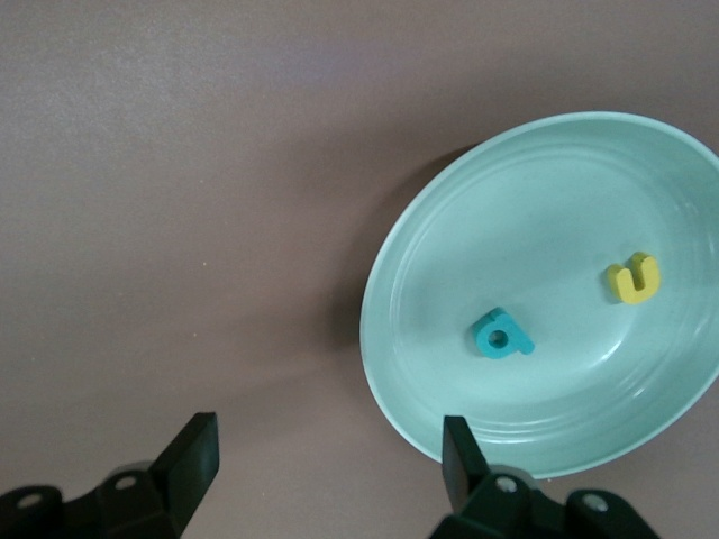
Prompt: how far away is the green plate @ (403, 281) from the camera in this shot
Report lengths in centimetres. Answer in JSON.
Response: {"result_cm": 21.7}

Prompt: how far away is pixel (633, 345) from the camera in this shot
Report lengths in centimetres. Answer in JSON.
Response: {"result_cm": 24.5}

Prompt: how far away is pixel (48, 201) from the camera in this shot
Report lengths in centimetres. Answer in JSON.
Response: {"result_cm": 20.1}

Prompt: how far away is pixel (653, 60) from the camera in this shot
Report lengths in centimetres. Answer in JSON.
Response: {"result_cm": 19.9}

Prompt: how far away is pixel (63, 191) from the camera in this shot
Report lengths in centimetres. Answer in JSON.
Response: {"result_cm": 20.1}

Prompt: how far away is pixel (184, 505) from the camera in this shot
Report lengths in centimetres. Answer in JSON.
Response: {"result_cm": 12.3}

Prompt: How much distance lies between pixel (284, 39) and the green plate @ (403, 281), point to point in centimetres? Answer in JSON.
Response: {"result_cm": 12.2}

